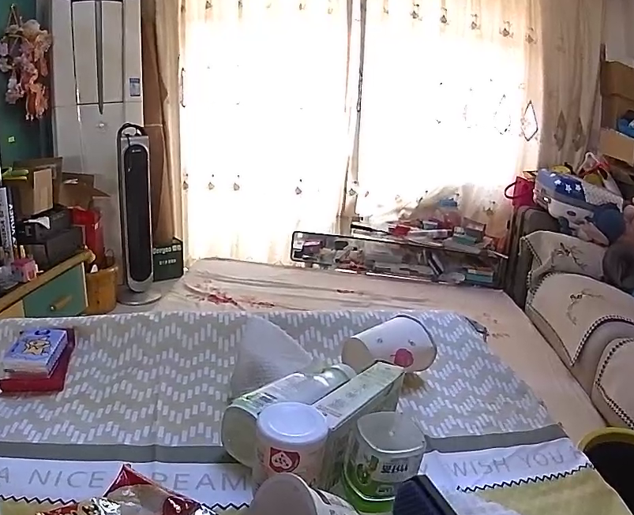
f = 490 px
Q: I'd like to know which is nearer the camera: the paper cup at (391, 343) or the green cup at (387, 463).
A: green cup
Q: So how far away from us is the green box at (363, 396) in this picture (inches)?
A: 14.0
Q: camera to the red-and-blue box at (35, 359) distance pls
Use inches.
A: 16.7
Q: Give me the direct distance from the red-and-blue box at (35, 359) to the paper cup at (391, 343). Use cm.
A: 36.8
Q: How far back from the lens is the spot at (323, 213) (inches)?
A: 119.3
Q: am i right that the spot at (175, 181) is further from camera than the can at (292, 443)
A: Yes
